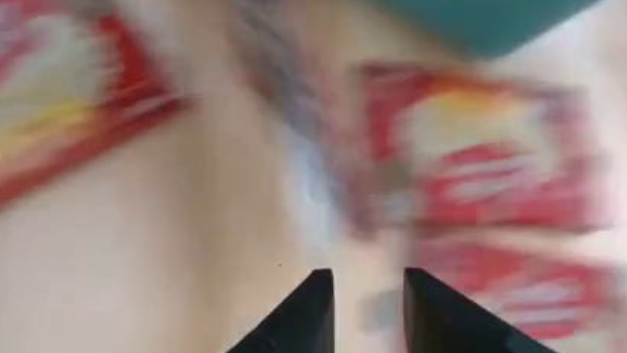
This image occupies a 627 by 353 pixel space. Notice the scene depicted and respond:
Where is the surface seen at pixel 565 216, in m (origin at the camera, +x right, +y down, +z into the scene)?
(0.163, 0.026, 0.311)

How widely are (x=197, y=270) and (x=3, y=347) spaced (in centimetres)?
8.9

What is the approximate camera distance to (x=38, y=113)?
24.1 centimetres

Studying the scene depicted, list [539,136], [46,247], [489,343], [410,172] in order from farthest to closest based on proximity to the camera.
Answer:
[539,136], [410,172], [46,247], [489,343]

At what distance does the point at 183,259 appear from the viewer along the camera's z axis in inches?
9.74

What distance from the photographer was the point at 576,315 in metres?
0.29

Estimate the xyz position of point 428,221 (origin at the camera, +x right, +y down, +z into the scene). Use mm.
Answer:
(68, 27, 286)

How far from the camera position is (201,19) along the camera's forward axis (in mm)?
293

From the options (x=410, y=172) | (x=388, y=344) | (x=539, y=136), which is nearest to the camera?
(x=388, y=344)

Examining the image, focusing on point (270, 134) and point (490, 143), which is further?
point (490, 143)

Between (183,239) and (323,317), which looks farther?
(183,239)

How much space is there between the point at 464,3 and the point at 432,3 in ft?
0.07

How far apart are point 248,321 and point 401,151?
133 mm

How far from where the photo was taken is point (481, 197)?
299 mm

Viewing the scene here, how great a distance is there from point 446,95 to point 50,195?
236mm

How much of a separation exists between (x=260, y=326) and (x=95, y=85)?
0.710 ft

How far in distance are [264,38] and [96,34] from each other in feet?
0.30

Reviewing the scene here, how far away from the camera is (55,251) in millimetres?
234

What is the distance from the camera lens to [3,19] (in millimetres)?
247

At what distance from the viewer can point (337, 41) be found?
0.31m

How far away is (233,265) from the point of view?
0.830ft

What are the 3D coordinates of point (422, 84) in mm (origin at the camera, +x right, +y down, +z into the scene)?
(70, -59, 316)

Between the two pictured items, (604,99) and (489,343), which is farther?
(604,99)
